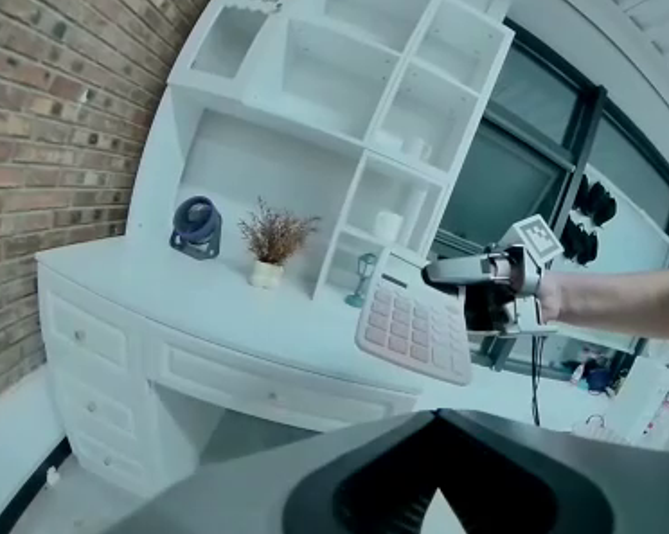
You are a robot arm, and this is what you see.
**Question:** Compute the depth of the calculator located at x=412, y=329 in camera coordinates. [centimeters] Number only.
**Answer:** 25

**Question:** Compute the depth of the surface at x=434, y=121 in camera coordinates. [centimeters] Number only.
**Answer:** 98

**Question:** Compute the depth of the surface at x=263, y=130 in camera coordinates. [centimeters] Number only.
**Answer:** 109

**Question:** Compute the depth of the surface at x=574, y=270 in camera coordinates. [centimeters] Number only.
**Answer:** 146

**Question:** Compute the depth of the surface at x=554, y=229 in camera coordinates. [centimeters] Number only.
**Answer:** 132

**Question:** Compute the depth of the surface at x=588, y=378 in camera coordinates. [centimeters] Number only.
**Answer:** 150

